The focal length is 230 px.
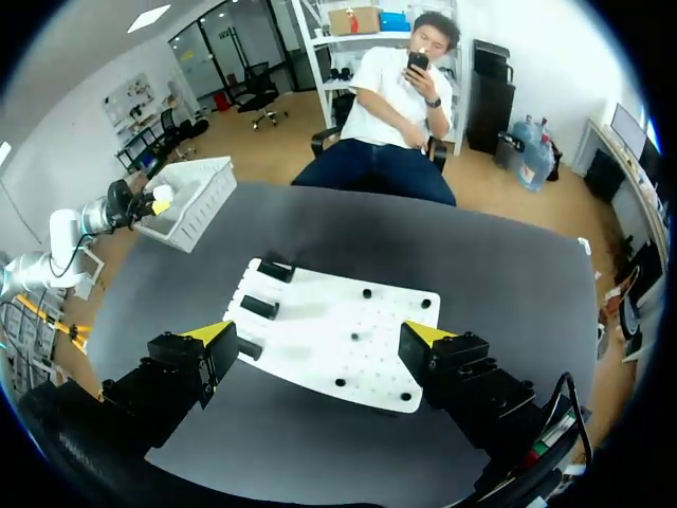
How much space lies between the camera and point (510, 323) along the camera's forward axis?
22.3 centimetres

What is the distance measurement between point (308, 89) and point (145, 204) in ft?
12.129

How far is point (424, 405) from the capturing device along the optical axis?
0.200m

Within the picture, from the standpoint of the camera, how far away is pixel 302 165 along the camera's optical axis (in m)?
1.827

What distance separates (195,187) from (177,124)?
4.470 metres

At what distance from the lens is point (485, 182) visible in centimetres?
132.8

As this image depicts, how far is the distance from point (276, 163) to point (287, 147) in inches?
10.44

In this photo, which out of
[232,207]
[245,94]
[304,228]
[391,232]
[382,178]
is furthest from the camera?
[245,94]

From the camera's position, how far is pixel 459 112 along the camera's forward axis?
4.285 ft

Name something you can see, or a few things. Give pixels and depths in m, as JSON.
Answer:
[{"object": "board", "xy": [349, 339], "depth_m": 0.265}]

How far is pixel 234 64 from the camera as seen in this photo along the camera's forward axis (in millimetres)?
2803

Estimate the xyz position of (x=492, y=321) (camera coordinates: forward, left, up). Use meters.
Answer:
(0.234, -0.229, -0.103)

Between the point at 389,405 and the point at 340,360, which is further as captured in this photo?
the point at 340,360

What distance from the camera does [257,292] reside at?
32.9cm

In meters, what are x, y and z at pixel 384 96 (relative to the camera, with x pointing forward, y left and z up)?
(0.788, -0.252, 0.649)

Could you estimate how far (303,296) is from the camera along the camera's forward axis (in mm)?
311

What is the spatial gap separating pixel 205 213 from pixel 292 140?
6.514 ft

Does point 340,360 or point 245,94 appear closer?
point 340,360
